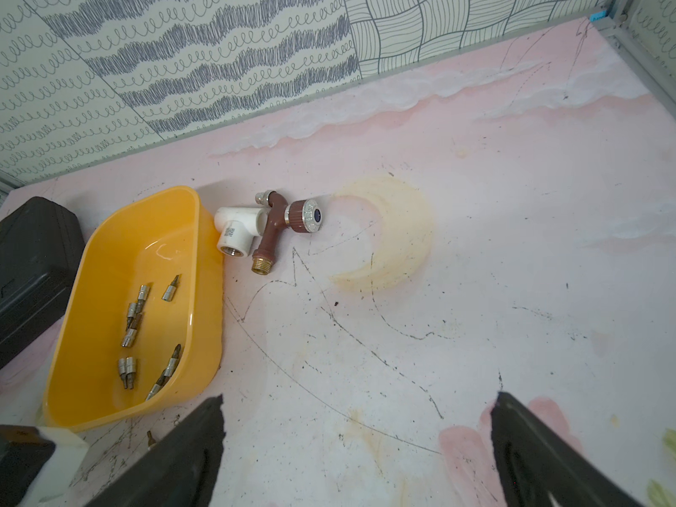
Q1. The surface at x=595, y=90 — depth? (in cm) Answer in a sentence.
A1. The camera is 32.7 centimeters from the surface at x=595, y=90.

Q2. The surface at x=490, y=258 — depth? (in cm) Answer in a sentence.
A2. The camera is 28.3 centimeters from the surface at x=490, y=258.

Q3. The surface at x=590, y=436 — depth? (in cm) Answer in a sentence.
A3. The camera is 20.6 centimeters from the surface at x=590, y=436.

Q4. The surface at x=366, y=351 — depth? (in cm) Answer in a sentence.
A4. The camera is 28.3 centimeters from the surface at x=366, y=351.

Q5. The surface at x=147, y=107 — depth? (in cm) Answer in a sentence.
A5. The camera is 53.1 centimeters from the surface at x=147, y=107.

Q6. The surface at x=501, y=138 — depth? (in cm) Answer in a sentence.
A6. The camera is 33.8 centimeters from the surface at x=501, y=138.

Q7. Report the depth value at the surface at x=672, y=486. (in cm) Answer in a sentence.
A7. I'd estimate 18.3 centimeters.

